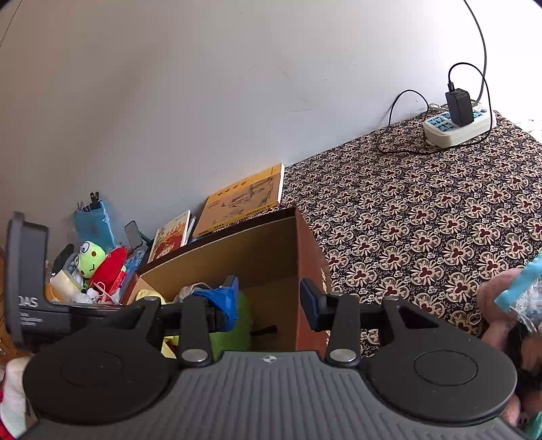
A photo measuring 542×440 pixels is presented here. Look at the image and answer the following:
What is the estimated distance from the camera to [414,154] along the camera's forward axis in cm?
43.7

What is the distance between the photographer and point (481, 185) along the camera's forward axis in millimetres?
286

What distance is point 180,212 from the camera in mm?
822

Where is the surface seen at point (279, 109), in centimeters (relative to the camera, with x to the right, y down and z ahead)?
(2.1, -27.9, 59.5)

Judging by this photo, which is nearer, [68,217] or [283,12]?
[283,12]

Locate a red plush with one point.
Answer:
(108, 267)

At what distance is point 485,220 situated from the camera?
25.0 centimetres

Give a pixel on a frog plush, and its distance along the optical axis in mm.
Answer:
[90,259], 699 mm

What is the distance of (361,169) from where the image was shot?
0.50 meters

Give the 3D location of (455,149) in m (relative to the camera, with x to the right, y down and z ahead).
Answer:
(0.356, -0.136, 0.380)

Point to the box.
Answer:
(312, 257)

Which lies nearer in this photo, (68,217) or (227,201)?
(227,201)

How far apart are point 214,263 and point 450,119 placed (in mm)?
536

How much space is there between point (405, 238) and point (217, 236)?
0.27 meters

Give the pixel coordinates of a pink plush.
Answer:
[489, 294]

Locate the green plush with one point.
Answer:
(242, 322)

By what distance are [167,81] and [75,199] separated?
670mm

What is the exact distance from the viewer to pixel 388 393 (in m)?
0.04

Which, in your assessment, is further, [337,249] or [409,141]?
[409,141]

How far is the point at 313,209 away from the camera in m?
0.48

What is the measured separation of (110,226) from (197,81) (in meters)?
0.64

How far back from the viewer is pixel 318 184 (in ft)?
1.76
